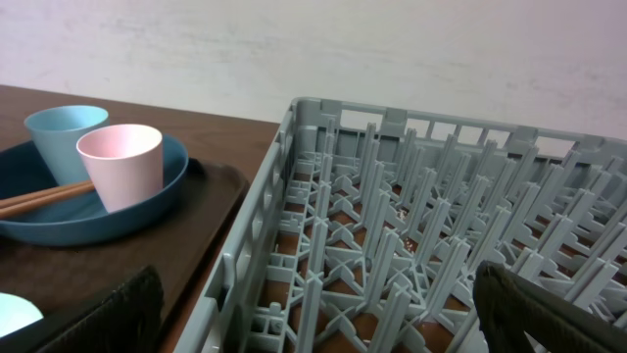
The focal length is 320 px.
remaining TCP advance to the plate at pixel (71, 224): 6.0 in
the plate at pixel (71, 224) left or right of hand: left
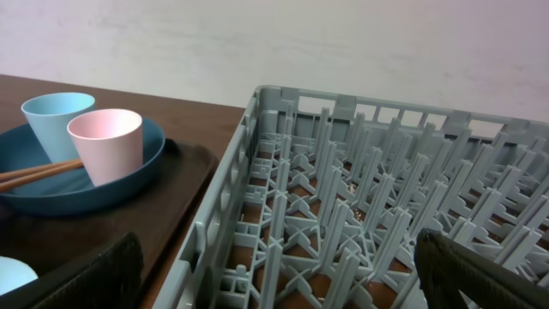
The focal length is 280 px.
remaining TCP advance to the blue plate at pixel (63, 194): 6.0 in
the blue plate left or right of hand: left
